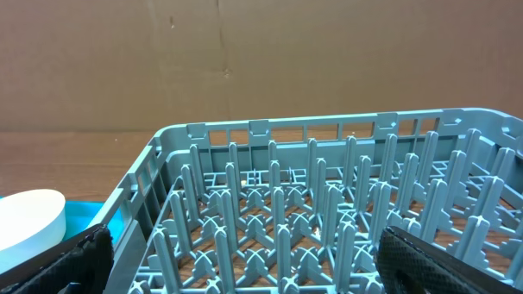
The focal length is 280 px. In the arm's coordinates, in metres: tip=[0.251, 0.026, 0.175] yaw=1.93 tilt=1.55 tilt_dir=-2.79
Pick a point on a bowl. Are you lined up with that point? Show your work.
Bowl: at (14, 229)
Going straight down, the gripper lands: below the picture
Gap right in the picture ≈ -0.280 m
Gap up in the picture ≈ 0.175 m
Picture right, in the arm's axes = (cos(yaw), sin(yaw)) = (cos(1.93), sin(1.93)) = (-0.352, 0.936)
Picture up, in the arm's axes = (-sin(yaw), cos(yaw)) = (-0.936, -0.352)
Move = gap right * picture right + gap up * picture up = -0.280 * (-0.352, 0.936) + 0.175 * (-0.936, -0.352) = (-0.065, -0.324) m
New position = tip + move = (0.251, 0.026) + (-0.065, -0.324) = (0.186, -0.298) m
Length of the move = sqrt((-0.065)^2 + (-0.324)^2) = 0.330 m
Lined up (within 0.02 m)? 0.330 >= 0.02, so no
